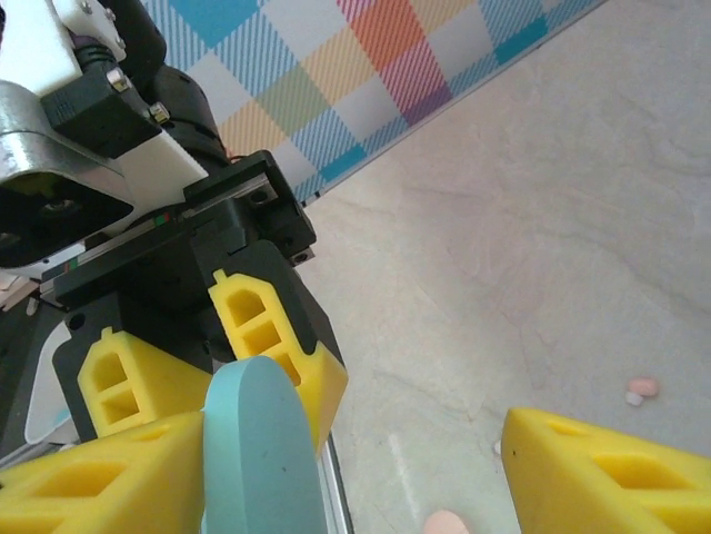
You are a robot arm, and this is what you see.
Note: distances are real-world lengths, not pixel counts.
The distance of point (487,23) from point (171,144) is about 67.9 cm.
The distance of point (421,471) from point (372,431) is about 6.8 cm.
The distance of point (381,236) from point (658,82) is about 36.7 cm.
